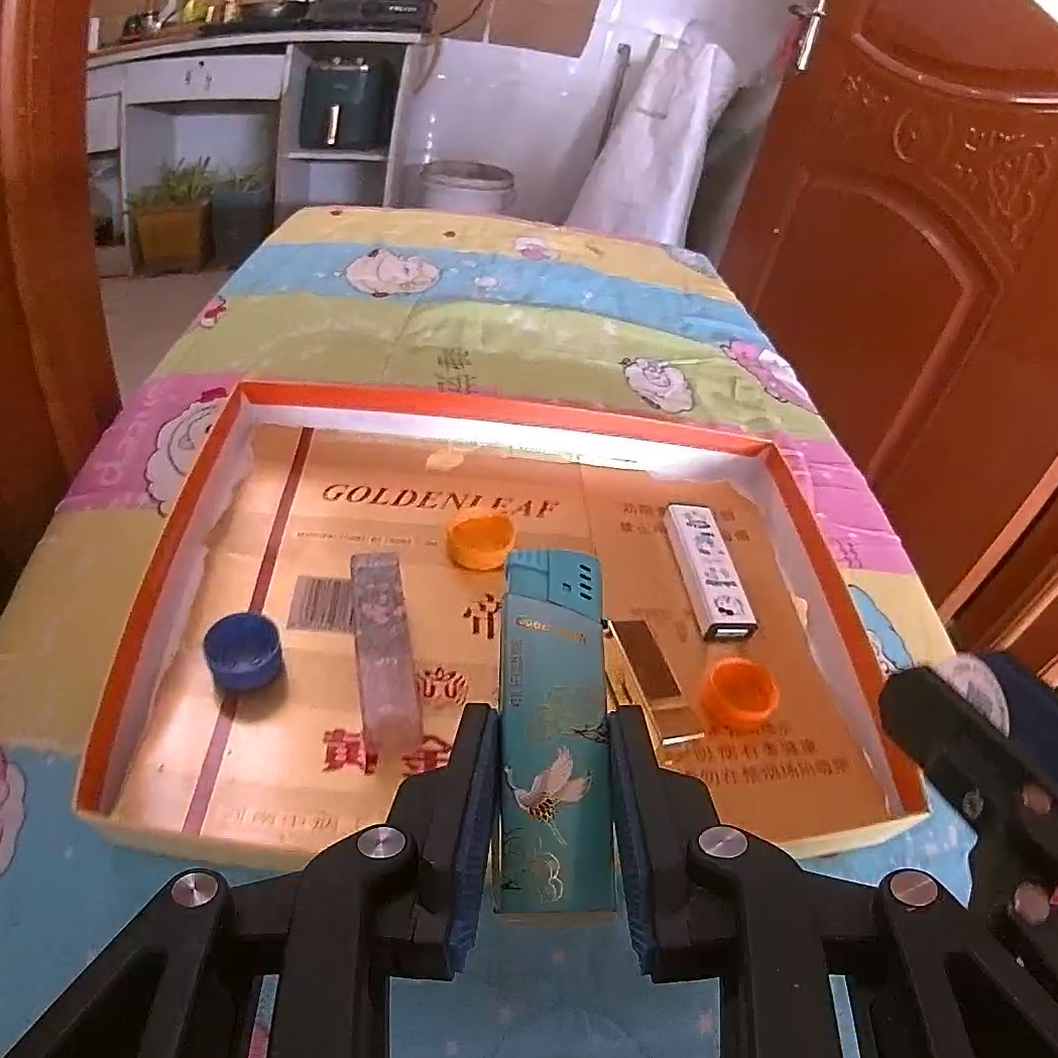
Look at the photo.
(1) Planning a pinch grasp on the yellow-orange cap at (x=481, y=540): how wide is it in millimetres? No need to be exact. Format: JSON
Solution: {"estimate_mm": 30}
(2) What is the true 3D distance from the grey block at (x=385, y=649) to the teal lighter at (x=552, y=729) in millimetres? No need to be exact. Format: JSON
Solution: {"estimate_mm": 107}
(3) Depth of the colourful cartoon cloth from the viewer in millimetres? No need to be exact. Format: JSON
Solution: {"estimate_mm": 454}
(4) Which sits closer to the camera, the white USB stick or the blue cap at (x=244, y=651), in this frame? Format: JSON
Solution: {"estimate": "blue cap"}
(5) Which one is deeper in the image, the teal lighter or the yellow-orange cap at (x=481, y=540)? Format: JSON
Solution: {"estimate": "yellow-orange cap"}
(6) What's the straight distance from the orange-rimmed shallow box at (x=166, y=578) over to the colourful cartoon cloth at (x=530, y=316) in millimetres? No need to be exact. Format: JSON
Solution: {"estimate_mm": 339}
